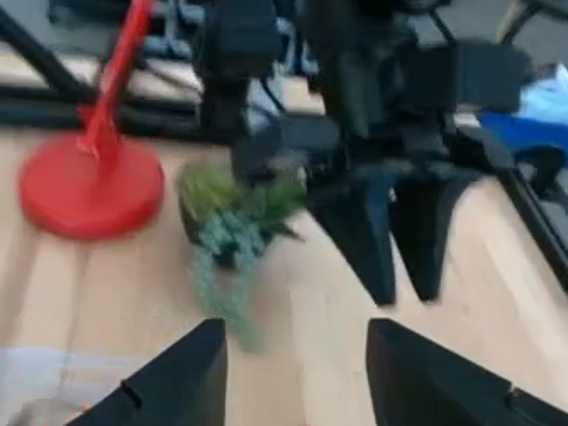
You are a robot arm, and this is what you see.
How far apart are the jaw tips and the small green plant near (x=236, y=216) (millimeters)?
366mm.
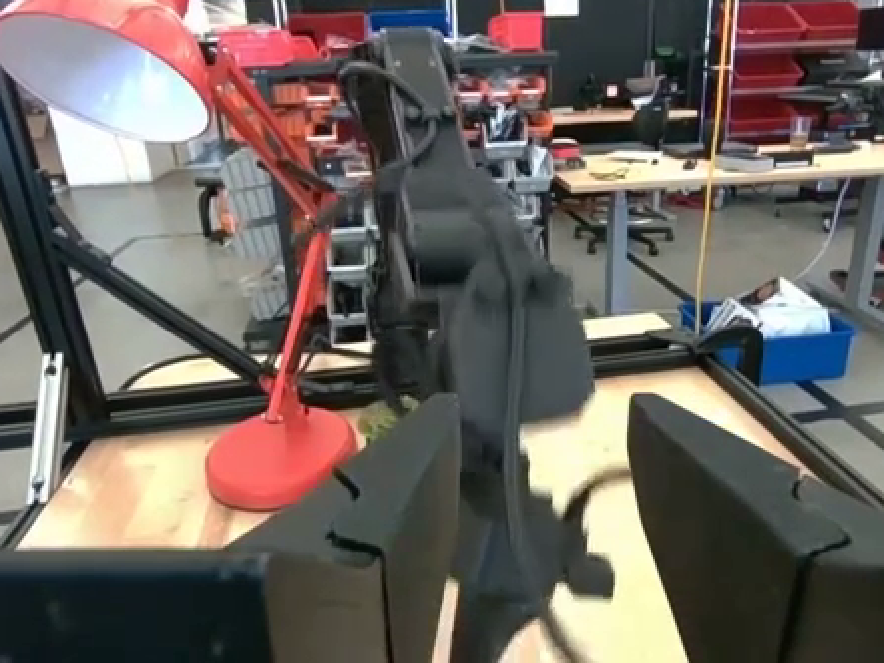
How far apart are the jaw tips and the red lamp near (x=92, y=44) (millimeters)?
398mm.
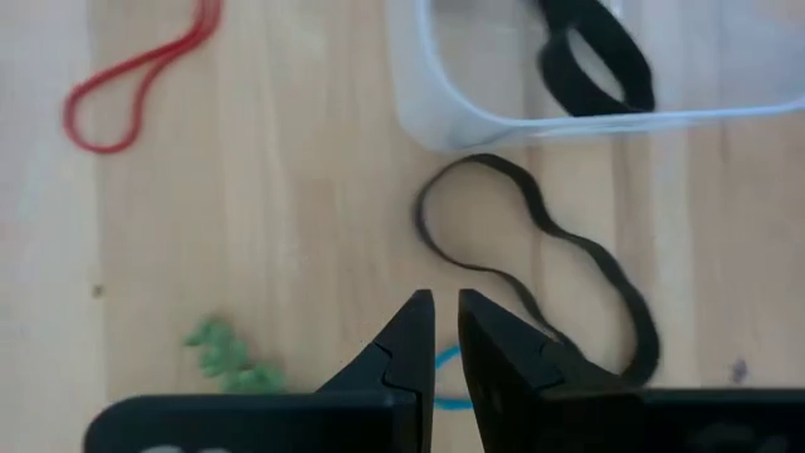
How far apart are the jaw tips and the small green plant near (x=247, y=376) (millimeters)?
103mm.
